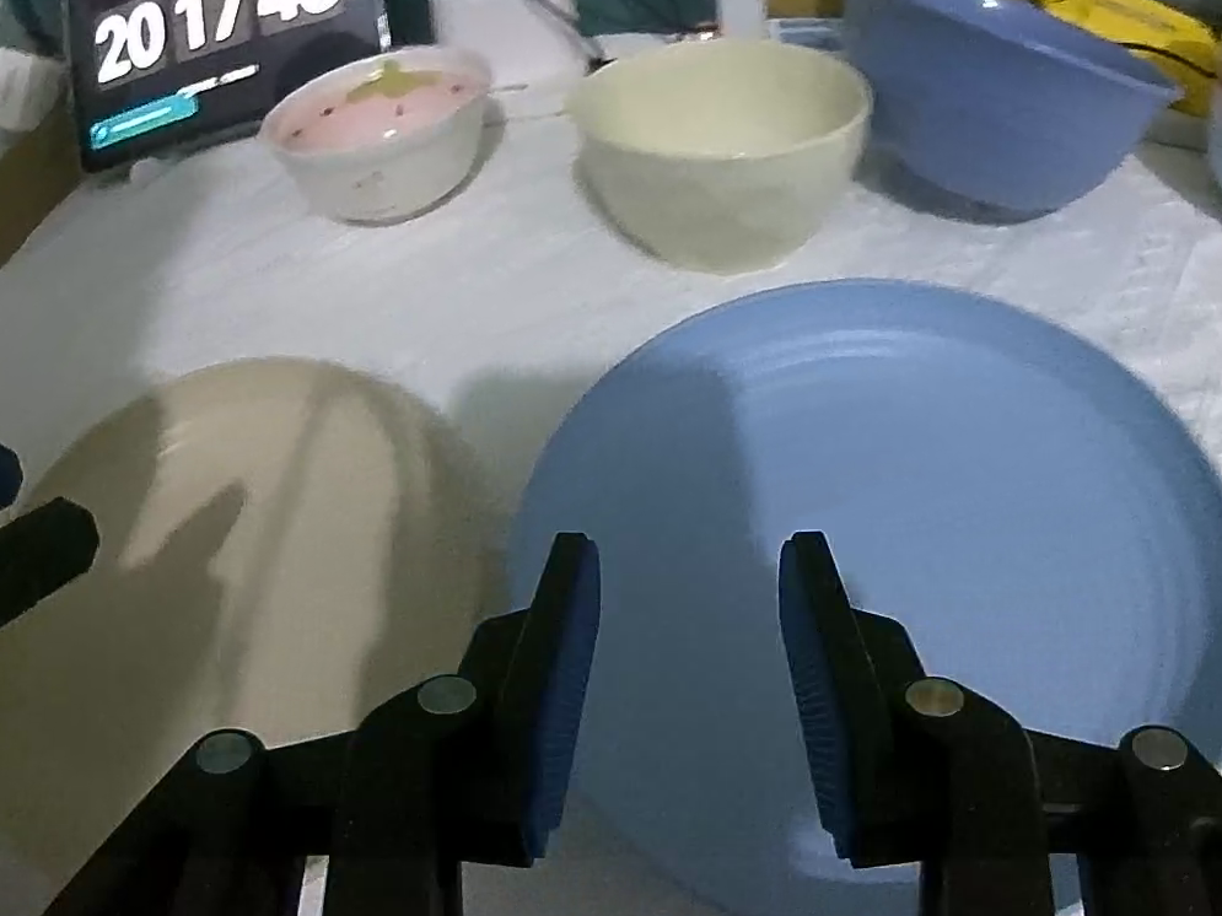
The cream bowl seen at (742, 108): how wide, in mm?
around 104 mm
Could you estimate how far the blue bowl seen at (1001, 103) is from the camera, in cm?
around 25.0 cm
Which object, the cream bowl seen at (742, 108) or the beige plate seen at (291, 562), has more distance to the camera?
the cream bowl
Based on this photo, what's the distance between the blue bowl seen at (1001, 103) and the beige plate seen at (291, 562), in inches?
around 11.4 in
